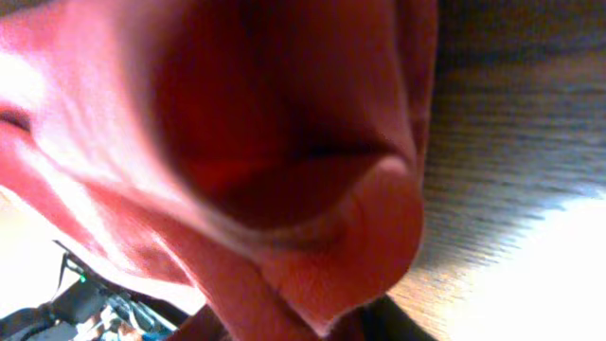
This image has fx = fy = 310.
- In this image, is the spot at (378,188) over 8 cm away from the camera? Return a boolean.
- False
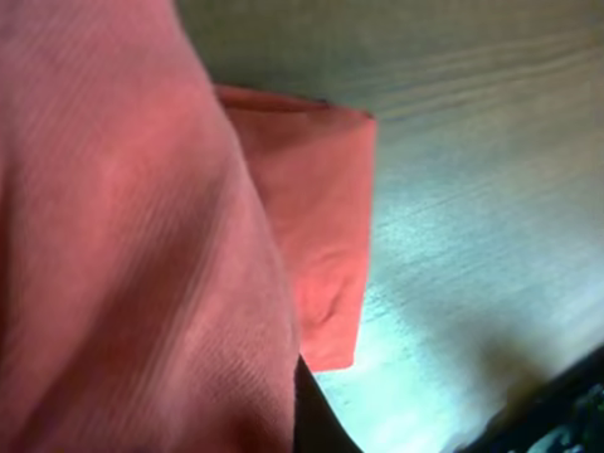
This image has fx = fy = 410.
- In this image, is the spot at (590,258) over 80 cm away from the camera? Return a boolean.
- False
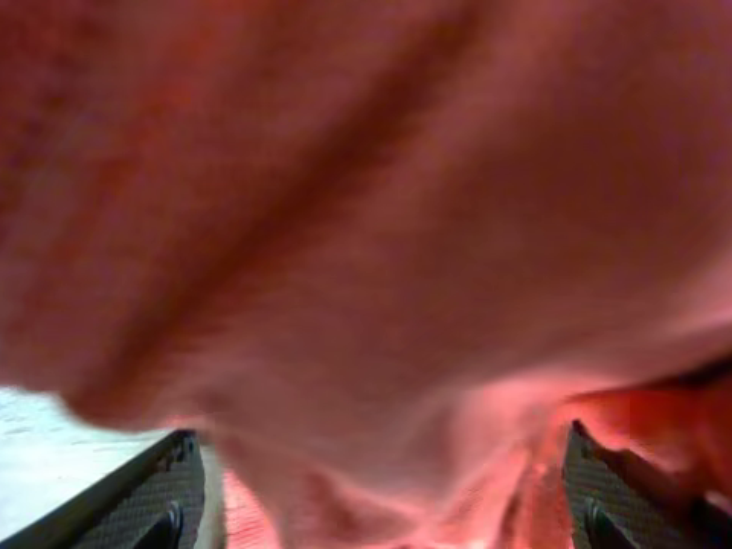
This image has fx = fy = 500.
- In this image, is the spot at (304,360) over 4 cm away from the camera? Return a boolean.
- True
